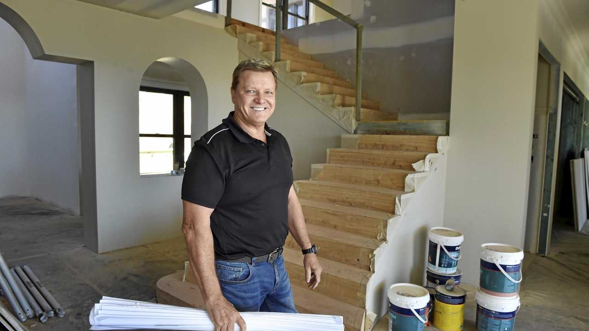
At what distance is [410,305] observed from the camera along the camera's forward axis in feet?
7.97

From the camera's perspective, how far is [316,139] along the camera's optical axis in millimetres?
4520

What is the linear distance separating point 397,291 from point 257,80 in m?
1.82

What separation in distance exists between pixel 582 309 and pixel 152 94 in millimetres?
7999

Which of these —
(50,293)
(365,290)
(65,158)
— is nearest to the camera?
(365,290)

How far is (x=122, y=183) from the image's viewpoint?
4316 mm

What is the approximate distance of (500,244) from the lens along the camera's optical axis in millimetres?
2838

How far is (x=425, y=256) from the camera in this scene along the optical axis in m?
3.40

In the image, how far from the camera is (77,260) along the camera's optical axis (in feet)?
13.1

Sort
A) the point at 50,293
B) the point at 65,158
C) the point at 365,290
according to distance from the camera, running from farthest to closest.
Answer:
the point at 65,158
the point at 50,293
the point at 365,290

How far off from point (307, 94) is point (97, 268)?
2.86 m

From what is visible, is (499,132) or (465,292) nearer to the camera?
(465,292)

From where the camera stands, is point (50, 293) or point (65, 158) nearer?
point (50, 293)

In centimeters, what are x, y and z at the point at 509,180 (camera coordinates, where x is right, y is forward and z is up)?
(183, 333, -13)

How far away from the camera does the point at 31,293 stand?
312 cm

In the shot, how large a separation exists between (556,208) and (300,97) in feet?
16.3

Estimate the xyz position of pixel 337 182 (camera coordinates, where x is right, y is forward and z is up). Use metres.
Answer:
(0.39, 3.60, -0.15)

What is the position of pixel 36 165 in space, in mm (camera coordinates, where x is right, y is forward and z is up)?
(-5038, 7629, 4)

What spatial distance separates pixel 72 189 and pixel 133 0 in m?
3.93

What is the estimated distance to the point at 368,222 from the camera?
2.93m

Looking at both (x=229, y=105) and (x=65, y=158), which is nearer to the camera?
(x=229, y=105)

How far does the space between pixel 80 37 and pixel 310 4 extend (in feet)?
21.1

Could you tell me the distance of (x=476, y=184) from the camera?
137 inches
